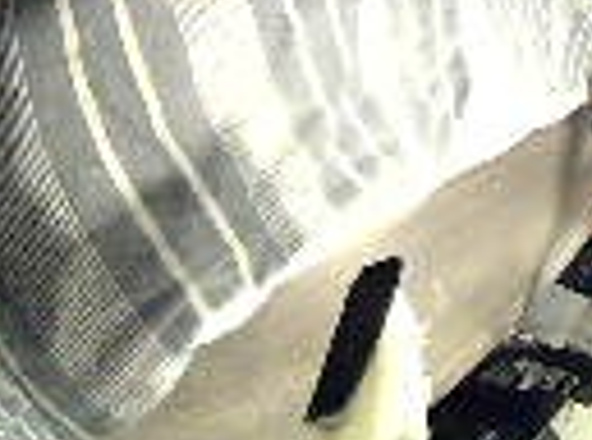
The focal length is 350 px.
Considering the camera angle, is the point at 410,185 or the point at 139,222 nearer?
the point at 139,222

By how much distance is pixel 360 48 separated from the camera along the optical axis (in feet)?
0.392

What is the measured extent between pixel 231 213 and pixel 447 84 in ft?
0.368

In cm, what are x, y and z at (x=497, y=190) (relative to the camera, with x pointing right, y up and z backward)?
(14.5, 1.5, -23.0)

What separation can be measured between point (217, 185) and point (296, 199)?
31 mm

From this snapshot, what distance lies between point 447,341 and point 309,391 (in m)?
0.130

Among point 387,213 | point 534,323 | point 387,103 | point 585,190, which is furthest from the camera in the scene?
point 534,323

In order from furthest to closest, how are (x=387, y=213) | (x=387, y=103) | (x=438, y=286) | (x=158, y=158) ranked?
(x=438, y=286) → (x=387, y=213) → (x=387, y=103) → (x=158, y=158)

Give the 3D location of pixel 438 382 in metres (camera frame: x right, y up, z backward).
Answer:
(0.116, -0.161, -0.314)

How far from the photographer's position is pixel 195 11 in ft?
0.306

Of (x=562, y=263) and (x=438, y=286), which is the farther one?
(x=562, y=263)

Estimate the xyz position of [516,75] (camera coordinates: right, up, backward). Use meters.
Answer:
(0.131, 0.083, -0.169)

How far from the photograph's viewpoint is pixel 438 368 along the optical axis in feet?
0.985

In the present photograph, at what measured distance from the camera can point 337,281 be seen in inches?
7.61

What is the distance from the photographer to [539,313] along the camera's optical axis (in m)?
0.454

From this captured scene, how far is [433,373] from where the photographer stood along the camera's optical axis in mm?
300

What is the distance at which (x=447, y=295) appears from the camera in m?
0.254

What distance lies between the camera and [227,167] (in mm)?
121

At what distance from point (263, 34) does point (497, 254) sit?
25.8 cm

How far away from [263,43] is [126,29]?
0.043 meters

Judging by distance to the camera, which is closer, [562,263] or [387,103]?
[387,103]

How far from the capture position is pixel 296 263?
15.2 centimetres
